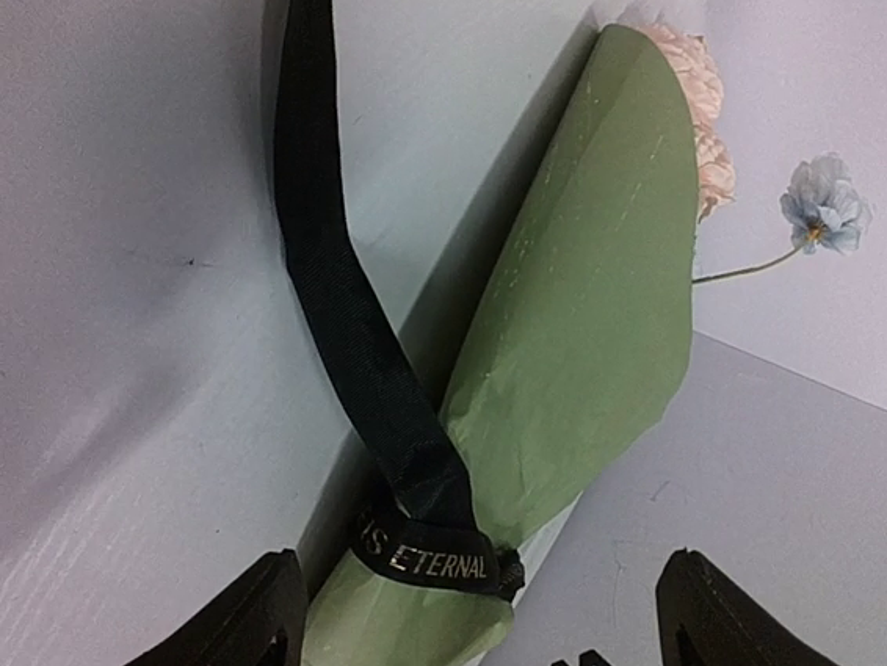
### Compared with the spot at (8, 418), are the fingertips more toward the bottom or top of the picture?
bottom

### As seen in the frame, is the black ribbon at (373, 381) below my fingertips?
no

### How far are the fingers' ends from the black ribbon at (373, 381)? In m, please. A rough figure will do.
0.08m

